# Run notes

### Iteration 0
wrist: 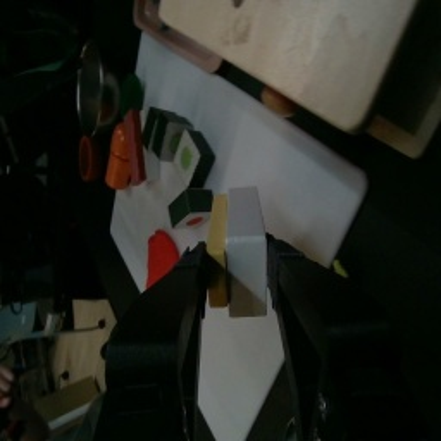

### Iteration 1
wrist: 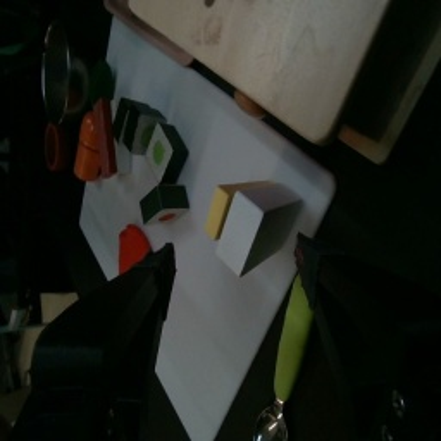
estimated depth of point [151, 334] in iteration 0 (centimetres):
7.3
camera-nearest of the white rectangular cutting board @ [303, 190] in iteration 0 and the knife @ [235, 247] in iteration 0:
knife
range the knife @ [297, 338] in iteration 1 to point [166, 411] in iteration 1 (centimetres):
21.4
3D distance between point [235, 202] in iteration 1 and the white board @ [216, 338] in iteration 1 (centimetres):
14.9
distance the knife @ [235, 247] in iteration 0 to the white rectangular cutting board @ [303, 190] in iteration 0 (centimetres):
11.5
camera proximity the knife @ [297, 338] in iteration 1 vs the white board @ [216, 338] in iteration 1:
knife
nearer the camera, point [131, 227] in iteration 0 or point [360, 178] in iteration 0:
point [360, 178] in iteration 0
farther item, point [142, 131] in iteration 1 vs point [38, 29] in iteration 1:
point [38, 29] in iteration 1
